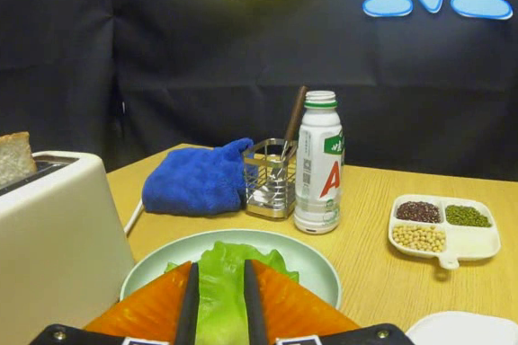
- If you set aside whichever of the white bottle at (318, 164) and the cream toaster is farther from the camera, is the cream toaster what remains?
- yes
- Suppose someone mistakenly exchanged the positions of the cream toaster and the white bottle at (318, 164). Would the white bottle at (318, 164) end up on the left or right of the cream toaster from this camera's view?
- left
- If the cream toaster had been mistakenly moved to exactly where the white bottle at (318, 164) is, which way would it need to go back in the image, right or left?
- left
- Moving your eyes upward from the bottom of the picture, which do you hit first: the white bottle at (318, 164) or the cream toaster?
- the cream toaster
